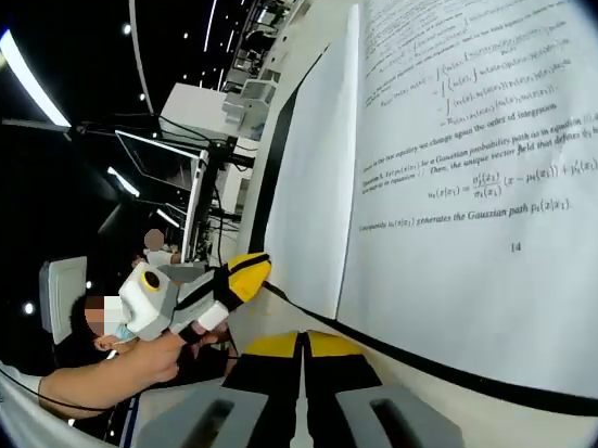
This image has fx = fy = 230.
### What's the depth of the surface at (189, 343) in this frame in mm? Use a full sentence.
The surface at (189, 343) appears at a camera distance of 209 mm.

### With the surface at (403, 155) as zero, what's the depth of the surface at (276, 296) in mm? Use a full sentence.
In this image, the surface at (276, 296) is behind the surface at (403, 155) by roughly 129 mm.

### distance from camera to the surface at (130, 389) in mm? Use a full sentence.
Relative to the camera, the surface at (130, 389) sits at a depth of 177 mm.

### Hey, which is nearer the camera, the surface at (381, 153) or the surface at (167, 103)? Use a full sentence.
Comparing the surface at (381, 153) with the surface at (167, 103), the nearer to the camera is the surface at (381, 153).

### Is it more than 58 mm from the camera to the surface at (369, 101)?
Yes.

### Taking depth into account, what's the distance between the surface at (381, 153) and the surface at (189, 343) in mm? Use a full sentence.
As the crow flies, the surface at (381, 153) to the surface at (189, 343) is 256 mm.

